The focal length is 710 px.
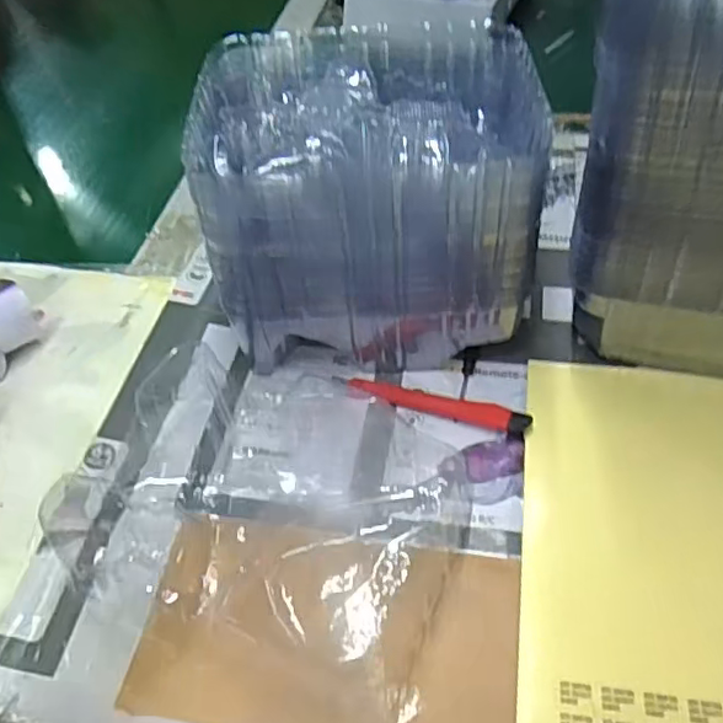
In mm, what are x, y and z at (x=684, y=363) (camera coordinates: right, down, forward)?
(214, 1, 471)

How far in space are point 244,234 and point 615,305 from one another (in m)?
0.234

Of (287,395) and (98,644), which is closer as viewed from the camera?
(98,644)

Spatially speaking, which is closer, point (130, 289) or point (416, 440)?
point (416, 440)

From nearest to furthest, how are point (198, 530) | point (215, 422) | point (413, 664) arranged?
point (413, 664) → point (198, 530) → point (215, 422)

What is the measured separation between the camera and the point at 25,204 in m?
1.372

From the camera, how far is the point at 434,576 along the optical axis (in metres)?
0.395

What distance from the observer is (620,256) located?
425 millimetres

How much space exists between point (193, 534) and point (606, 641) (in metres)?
0.233

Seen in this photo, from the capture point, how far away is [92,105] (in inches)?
32.45

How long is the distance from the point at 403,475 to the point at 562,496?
3.76 inches

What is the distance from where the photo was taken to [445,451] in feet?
1.467

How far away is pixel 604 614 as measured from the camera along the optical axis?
37.5 centimetres

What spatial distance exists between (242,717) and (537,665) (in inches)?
5.91

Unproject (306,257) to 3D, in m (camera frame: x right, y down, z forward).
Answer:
(-0.032, -0.061, 0.419)

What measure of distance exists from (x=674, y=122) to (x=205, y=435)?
0.325 metres

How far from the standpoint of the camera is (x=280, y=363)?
508 millimetres

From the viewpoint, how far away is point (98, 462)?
0.452 m

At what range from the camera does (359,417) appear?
472mm

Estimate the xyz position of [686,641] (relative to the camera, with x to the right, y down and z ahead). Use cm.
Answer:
(16.7, 14.3, 36.5)

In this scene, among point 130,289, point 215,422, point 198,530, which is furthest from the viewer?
point 130,289

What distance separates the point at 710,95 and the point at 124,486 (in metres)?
0.385
